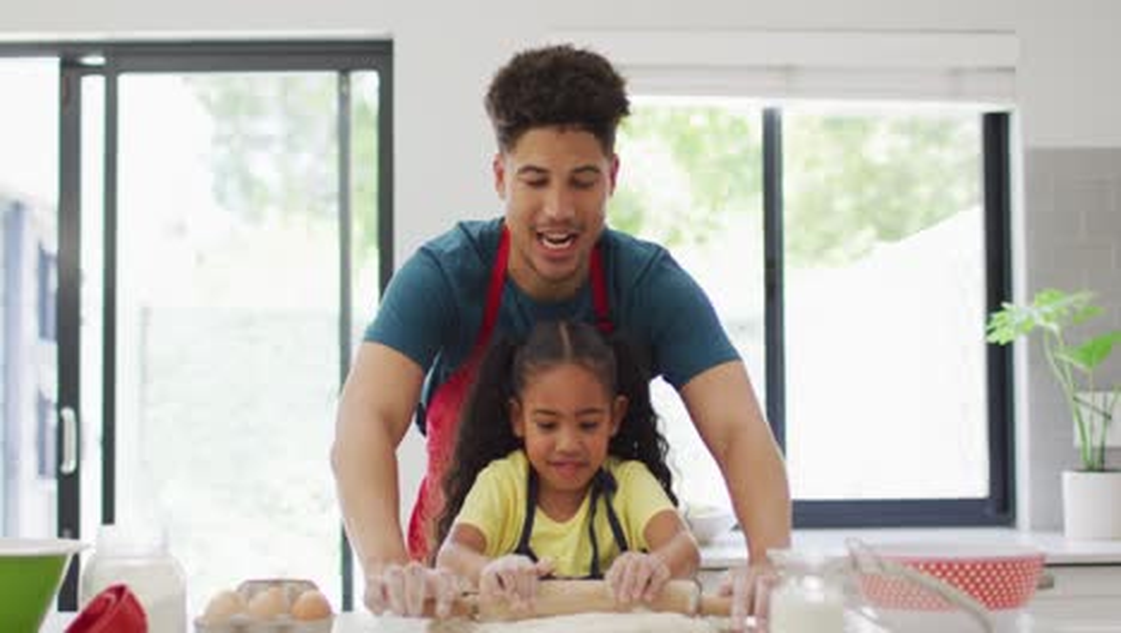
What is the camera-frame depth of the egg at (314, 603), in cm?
136.3
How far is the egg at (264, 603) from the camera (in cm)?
135.5
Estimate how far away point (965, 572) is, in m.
1.41
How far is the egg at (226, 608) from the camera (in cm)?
134.4
